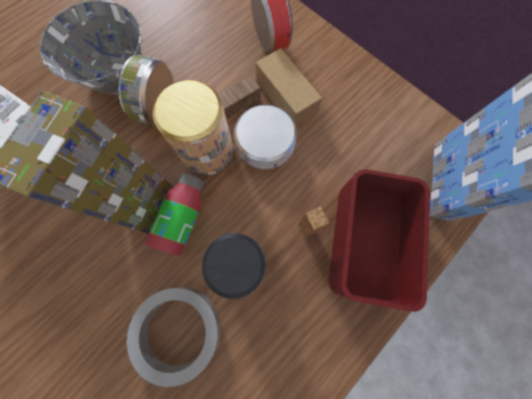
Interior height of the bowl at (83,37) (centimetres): 6.1
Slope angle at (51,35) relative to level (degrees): 71
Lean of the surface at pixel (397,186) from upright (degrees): 0
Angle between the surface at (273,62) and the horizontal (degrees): 0
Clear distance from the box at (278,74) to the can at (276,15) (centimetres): 0.8
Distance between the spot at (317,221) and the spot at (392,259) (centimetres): 13.3
